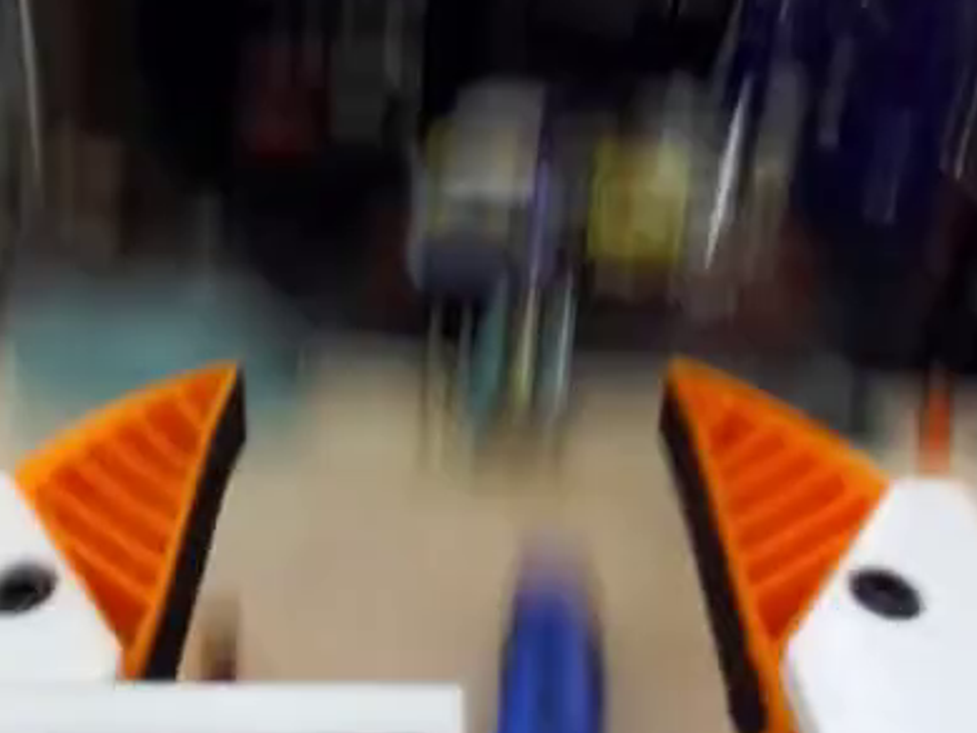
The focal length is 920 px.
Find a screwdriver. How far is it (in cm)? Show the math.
Position in the image: (548, 666)
Edge pixels: (501, 664), (604, 667)
Apparent size = sqrt((604 - 501)^2 + (667 - 664)^2) = 103 px
Actual size ≈ 5.3 cm
Distance from the camera = focal length * actual size / apparent size = 920 * 5.3 / 103 = 47.3 cm
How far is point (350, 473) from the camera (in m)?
0.682
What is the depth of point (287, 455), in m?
0.700
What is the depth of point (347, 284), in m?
2.114
